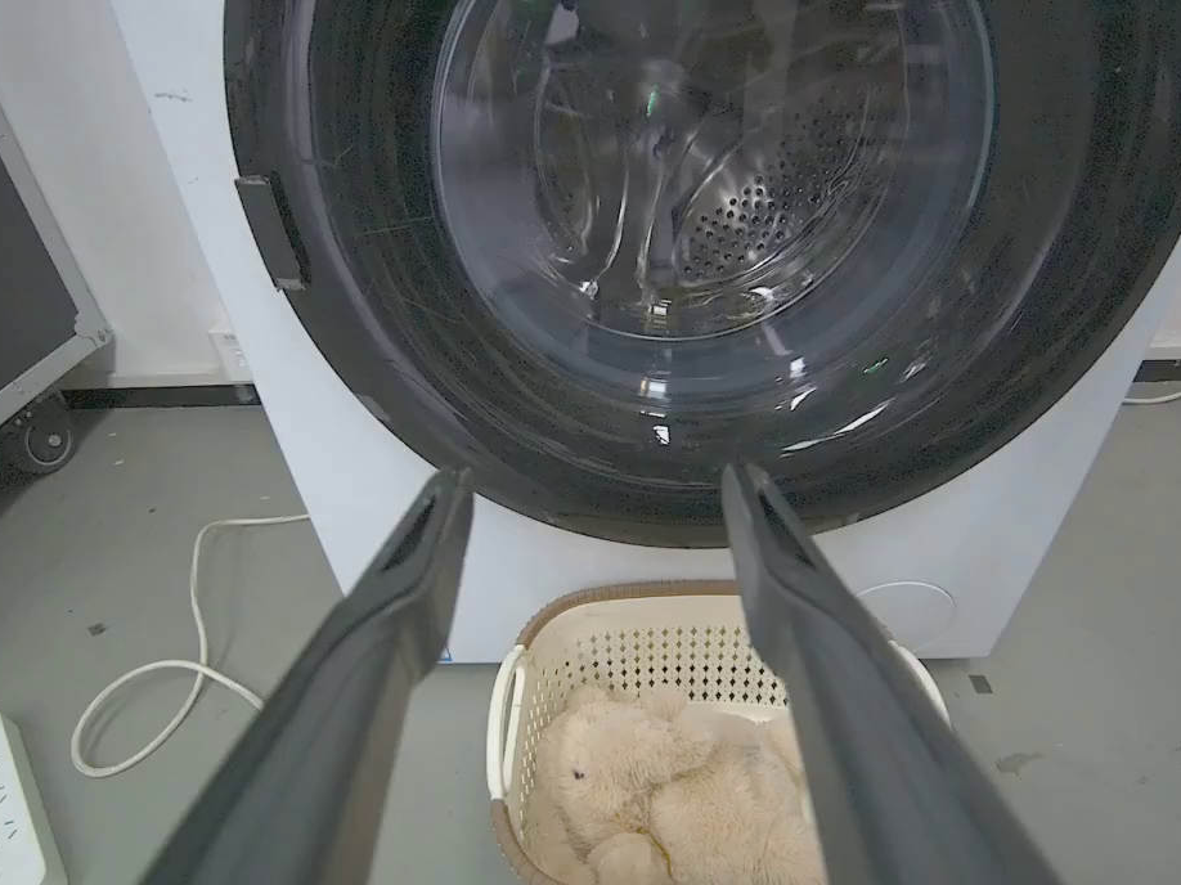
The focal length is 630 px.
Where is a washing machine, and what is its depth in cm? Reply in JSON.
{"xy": [674, 236], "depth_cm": 40.9}
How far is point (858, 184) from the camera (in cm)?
38.0
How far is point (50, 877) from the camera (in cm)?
48.9
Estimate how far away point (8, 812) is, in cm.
52.5
